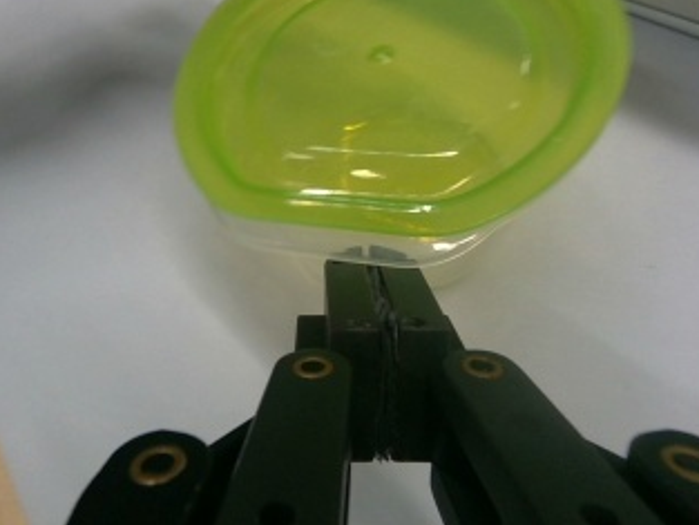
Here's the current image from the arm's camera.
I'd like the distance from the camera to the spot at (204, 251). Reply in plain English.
17.8 centimeters, roughly.
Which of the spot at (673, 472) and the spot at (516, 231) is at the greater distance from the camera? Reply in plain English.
The farther one is the spot at (516, 231).
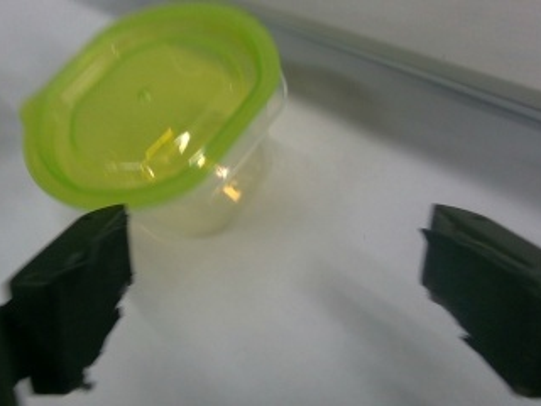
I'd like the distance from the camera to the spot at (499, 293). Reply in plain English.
7.1 centimeters, roughly.
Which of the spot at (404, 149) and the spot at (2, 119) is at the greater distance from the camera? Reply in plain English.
The farther one is the spot at (2, 119).
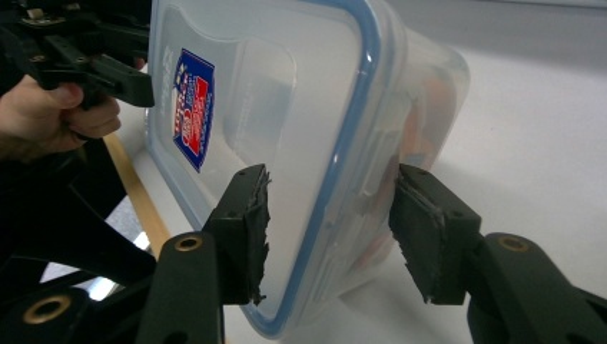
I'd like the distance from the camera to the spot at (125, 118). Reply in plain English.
39.2 centimeters, roughly.
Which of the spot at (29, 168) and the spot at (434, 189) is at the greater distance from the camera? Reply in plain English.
The farther one is the spot at (29, 168).
